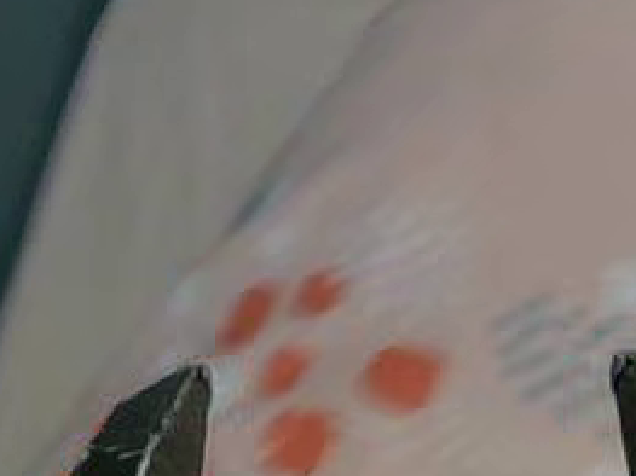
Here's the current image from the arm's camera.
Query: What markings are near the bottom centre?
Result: There are several blurry orange-red spots on a pale surface.
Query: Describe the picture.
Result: A blurry close-up shows a pale, fabric-like surface with orange-red spots and grey streaky marks, with dark gripper tips at the lower edges.
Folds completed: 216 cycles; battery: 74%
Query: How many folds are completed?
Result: 216 cycles
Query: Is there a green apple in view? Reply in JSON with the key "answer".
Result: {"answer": "no"}
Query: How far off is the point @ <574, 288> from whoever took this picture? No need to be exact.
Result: 360 mm
